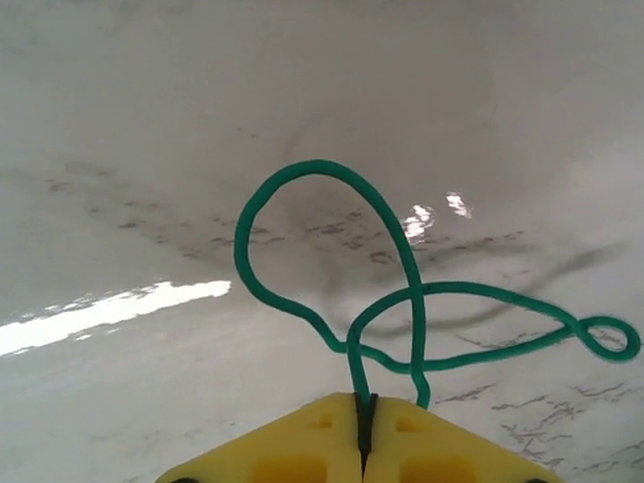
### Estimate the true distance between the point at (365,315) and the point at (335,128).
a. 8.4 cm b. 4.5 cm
b.

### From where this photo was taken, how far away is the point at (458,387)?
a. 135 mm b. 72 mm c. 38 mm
a.

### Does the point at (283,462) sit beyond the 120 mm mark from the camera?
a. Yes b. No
b.

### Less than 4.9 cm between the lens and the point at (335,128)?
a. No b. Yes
a.

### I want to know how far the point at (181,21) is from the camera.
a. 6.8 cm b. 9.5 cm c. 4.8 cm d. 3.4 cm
b.

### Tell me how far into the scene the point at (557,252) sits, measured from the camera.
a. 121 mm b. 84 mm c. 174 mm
a.

